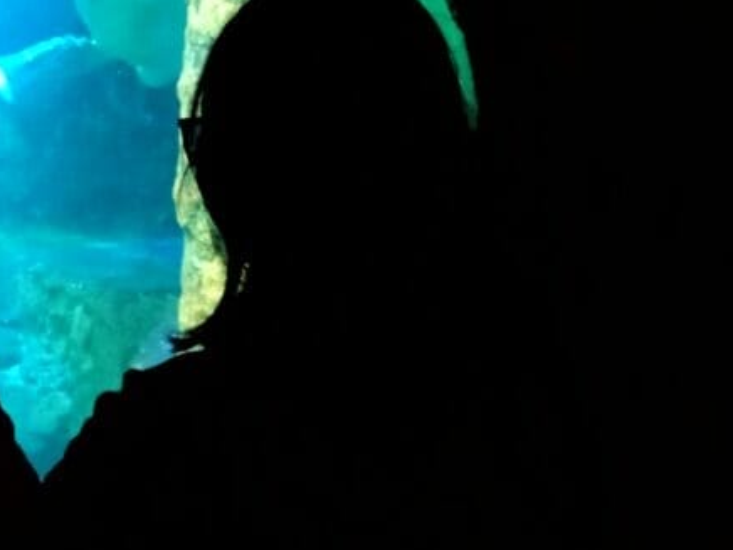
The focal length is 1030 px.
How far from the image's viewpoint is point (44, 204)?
61.0 ft

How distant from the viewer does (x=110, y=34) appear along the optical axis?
1569 cm

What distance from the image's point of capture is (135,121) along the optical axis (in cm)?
1816

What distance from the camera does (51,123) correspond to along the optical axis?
18500 mm

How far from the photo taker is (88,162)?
18235mm
